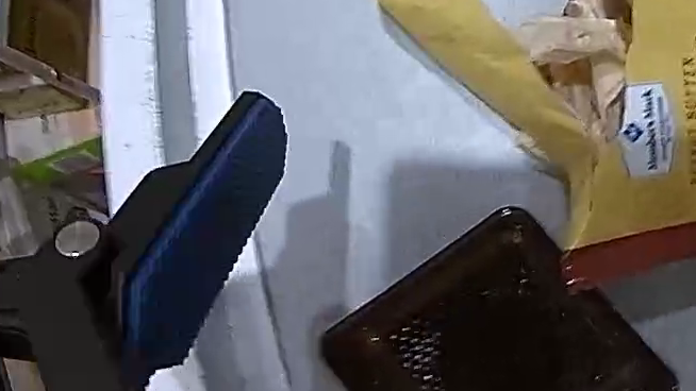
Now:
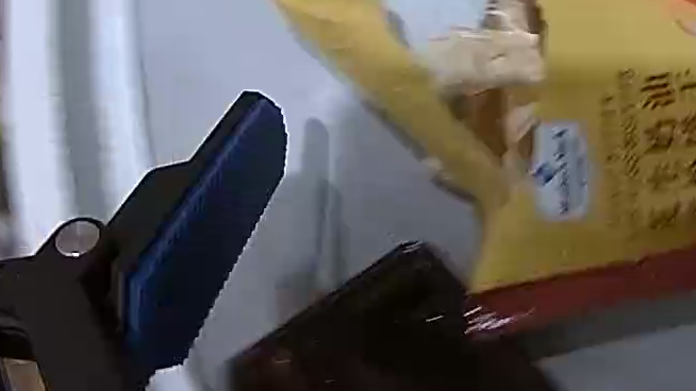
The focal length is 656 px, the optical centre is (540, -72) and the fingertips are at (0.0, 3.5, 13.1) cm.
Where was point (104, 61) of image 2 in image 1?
[198, 64]
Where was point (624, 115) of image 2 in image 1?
out of view
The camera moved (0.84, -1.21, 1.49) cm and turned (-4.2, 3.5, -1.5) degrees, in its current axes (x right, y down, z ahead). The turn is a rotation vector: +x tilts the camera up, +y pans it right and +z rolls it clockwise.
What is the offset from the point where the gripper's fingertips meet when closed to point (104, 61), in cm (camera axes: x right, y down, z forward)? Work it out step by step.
Same point in image 1: (198, 64)
Lens distortion: too large to triangulate
Estimated depth ≈ 13.6 cm
Right of the camera ≈ -11.0 cm
Down from the camera ≈ 3.3 cm
From the fingertips = (right, down, depth) - fingertips = (-11.0, 3.3, 13.6) - (0.0, 3.5, 13.1) = (-11.0, -0.2, 0.5) cm
Between the fingers? no
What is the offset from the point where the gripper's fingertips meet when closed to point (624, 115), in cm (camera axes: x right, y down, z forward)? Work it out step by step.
Same point in image 1: out of view, so can't triangulate
Estimated depth ≈ 10.9 cm
Right of the camera = (x - centre x) · depth / focal length = (624 - 540) · 10.9 / 656 = 1.4 cm
Down from the camera = (y - centre y) · depth / focal length = (115 - (-72)) · 10.9 / 656 = 3.1 cm
From the fingertips = (right, down, depth) - fingertips = (1.4, 3.1, 10.9) - (0.0, 3.5, 13.1) = (1.4, -0.4, -2.2) cm
Between the fingers? yes
